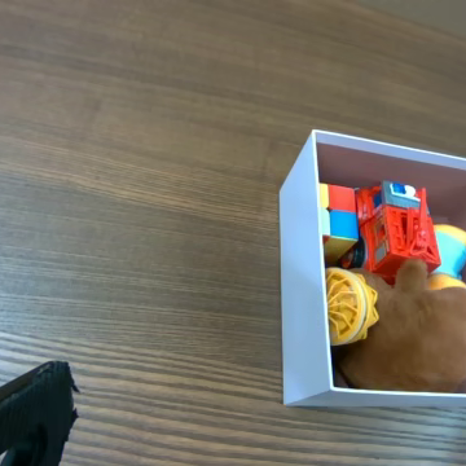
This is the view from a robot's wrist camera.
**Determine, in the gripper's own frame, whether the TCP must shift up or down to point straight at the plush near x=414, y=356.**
In gripper coordinates, the vertical direction toward the plush near x=414, y=356 is down.

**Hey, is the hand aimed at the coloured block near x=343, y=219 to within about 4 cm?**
No.

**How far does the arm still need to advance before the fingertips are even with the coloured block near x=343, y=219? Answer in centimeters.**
24.0 cm in the pointing direction.

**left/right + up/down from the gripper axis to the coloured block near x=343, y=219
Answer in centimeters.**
Move the gripper 5.4 cm to the right and 6.7 cm down.

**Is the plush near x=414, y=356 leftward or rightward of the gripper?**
The answer is right.

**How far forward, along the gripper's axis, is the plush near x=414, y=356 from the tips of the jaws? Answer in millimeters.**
Still 138 mm.

